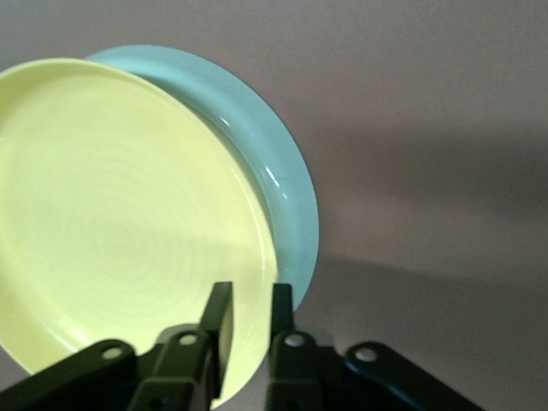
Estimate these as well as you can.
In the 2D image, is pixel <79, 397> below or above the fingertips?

below

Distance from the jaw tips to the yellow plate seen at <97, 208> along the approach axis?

7.2 cm

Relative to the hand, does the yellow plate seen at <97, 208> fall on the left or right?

left

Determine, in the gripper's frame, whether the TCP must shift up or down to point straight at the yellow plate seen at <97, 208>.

up

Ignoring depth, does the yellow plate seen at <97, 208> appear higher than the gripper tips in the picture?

yes

